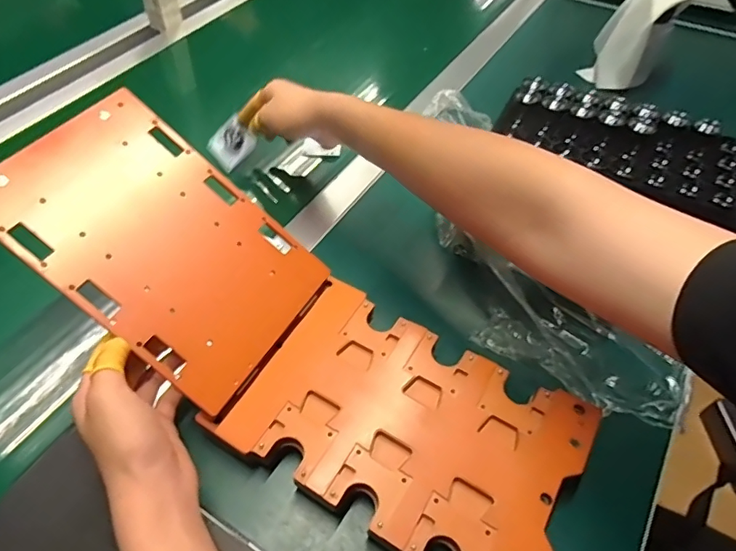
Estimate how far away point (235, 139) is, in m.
0.58
